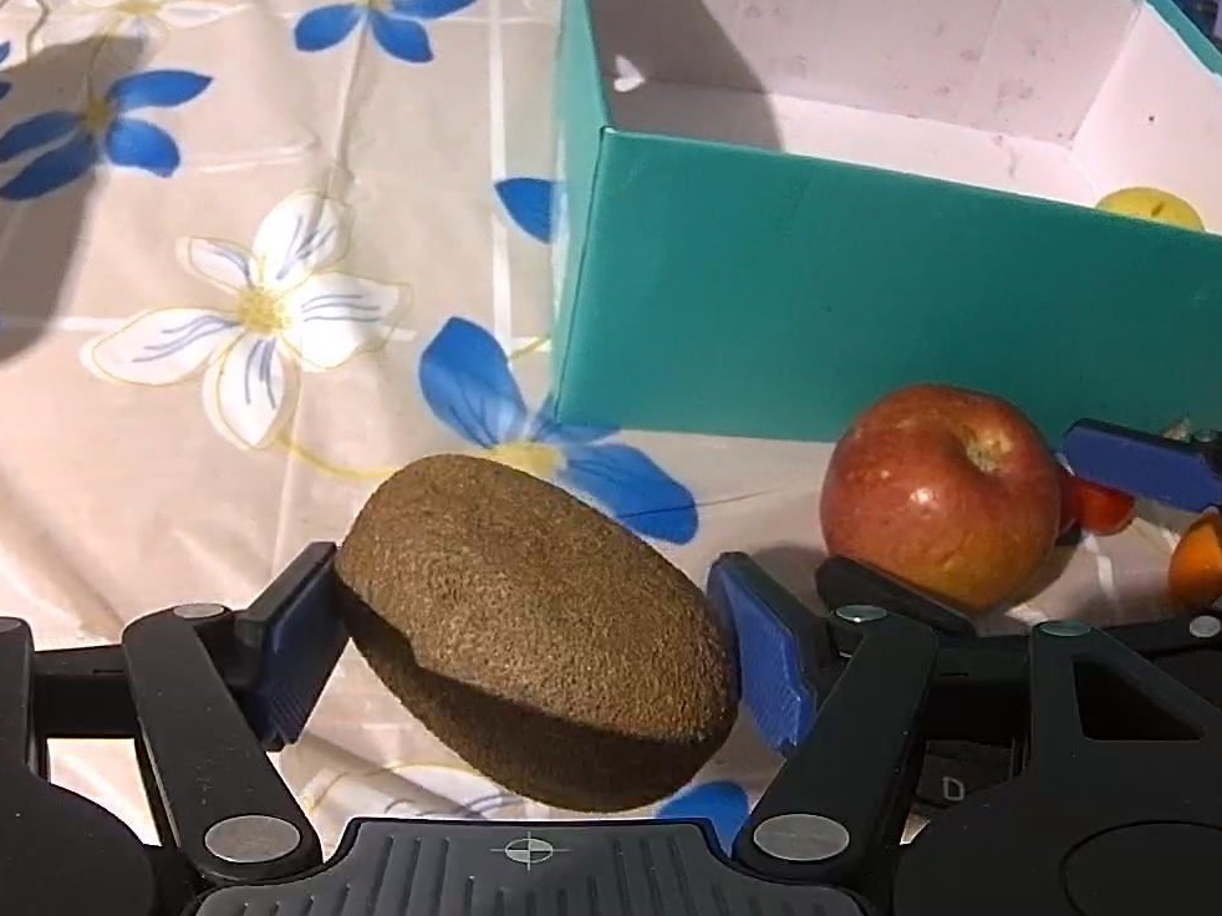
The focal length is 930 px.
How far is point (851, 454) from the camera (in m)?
0.239
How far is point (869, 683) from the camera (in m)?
0.082
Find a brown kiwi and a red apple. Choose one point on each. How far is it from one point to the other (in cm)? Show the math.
Brown kiwi: pixel (554, 649), depth ≈ 11.6 cm
Red apple: pixel (941, 490), depth ≈ 21.6 cm
Offset in the image plane ≈ 10.1 cm
Depth offset = 21.6 - 11.6 = 10.0 cm
Distance = sqrt(offset in the image plane^2 + depth offset^2) = sqrt(10.1^2 + 10.0^2) = 14.2 cm
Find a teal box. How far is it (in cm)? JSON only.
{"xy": [844, 131], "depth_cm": 40.9}
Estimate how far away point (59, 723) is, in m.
0.083
